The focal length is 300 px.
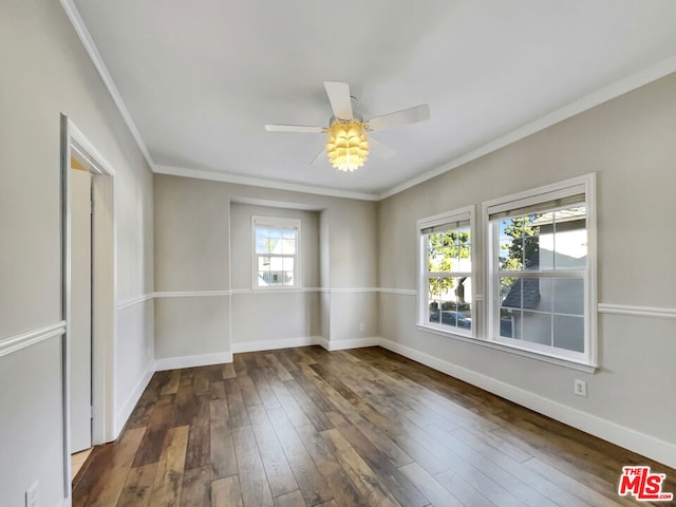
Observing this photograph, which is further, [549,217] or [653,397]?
[549,217]

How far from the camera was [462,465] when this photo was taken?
192cm

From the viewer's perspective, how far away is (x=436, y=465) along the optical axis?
1.92 meters

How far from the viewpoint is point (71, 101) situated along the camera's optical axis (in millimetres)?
1532

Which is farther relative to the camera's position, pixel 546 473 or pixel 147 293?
pixel 147 293

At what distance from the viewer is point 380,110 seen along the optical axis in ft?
7.98

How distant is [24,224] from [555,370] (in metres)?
3.43

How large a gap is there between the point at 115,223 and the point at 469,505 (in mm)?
2881

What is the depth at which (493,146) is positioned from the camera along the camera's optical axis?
3.03m

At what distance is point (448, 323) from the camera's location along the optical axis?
12.4ft

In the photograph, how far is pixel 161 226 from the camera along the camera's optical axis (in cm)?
377

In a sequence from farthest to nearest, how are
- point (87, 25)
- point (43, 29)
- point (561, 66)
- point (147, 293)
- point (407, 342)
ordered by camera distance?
point (407, 342)
point (147, 293)
point (561, 66)
point (87, 25)
point (43, 29)

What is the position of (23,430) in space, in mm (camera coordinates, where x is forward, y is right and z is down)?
(1146, -1192, 671)

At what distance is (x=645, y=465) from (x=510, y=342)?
1.17m

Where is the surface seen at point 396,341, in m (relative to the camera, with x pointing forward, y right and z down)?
(4.58, 0.89, 1.34)

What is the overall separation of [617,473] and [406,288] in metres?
2.80

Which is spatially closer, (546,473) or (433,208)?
(546,473)

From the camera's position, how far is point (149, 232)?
11.5 ft

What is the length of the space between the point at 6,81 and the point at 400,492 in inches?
99.2

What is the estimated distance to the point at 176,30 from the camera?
1.64 metres

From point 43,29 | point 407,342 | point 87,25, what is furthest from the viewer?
point 407,342

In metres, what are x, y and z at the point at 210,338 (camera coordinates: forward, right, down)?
(3.99, -1.68, 1.12)

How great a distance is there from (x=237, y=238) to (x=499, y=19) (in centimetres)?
399
